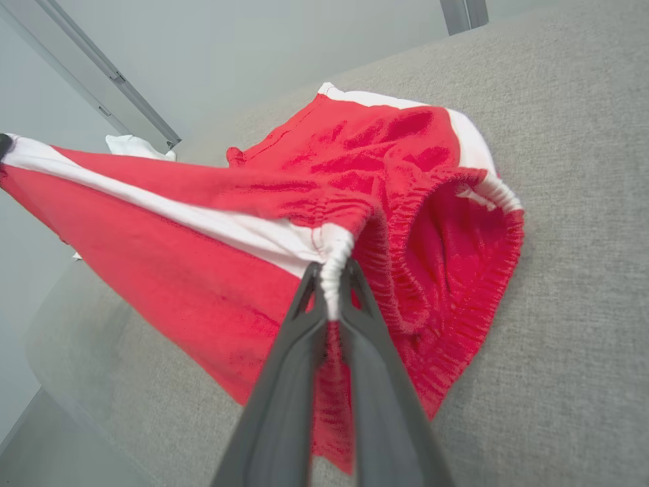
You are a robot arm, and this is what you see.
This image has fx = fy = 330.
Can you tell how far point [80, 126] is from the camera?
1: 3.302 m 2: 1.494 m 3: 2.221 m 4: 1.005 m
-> 4
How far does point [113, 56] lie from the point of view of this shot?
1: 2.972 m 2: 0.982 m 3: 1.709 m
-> 2
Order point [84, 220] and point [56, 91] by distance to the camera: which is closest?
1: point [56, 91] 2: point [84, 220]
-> 2
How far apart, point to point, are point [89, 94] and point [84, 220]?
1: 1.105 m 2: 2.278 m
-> 1
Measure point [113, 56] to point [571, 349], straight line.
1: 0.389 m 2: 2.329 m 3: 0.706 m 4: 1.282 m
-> 4
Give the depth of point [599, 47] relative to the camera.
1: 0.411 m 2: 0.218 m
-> 2
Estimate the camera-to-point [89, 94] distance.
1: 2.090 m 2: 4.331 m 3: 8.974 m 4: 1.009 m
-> 4
